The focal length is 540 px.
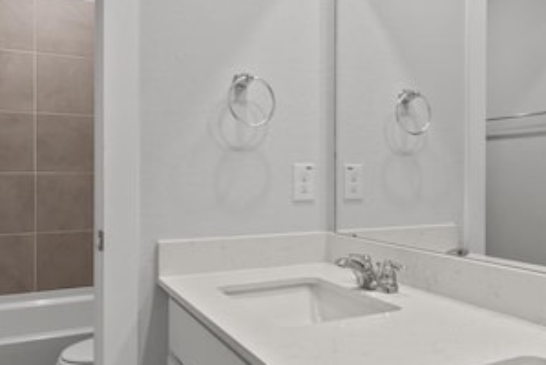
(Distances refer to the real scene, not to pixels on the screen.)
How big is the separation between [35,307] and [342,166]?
6.93ft

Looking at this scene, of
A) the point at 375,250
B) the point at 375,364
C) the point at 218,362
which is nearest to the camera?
the point at 375,364

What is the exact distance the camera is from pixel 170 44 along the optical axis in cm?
155

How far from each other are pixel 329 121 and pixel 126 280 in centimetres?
78

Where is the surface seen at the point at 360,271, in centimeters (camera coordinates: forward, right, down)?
(138, 23, 23)

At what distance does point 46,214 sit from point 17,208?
0.48ft

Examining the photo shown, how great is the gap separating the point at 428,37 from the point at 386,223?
0.53m

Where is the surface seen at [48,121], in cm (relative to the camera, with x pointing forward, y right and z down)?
(315, -125, -34)

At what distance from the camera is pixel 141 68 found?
1.52 metres

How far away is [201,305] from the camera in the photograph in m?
1.22

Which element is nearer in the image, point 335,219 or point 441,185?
point 441,185

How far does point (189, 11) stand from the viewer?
1.57 m

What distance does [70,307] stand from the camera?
3.08m

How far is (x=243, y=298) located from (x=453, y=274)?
553 mm

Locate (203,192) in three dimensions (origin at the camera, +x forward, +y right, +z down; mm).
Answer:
(1597, -196, 29)

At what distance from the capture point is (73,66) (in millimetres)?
3209

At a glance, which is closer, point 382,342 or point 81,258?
point 382,342

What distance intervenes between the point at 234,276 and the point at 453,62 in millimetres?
831

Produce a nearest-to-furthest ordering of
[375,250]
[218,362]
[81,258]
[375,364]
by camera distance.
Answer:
[375,364]
[218,362]
[375,250]
[81,258]

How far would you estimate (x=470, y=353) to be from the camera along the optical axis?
0.86 meters

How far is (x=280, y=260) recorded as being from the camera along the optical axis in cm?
169

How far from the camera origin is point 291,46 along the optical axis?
1705mm

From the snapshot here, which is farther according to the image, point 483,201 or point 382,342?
point 483,201
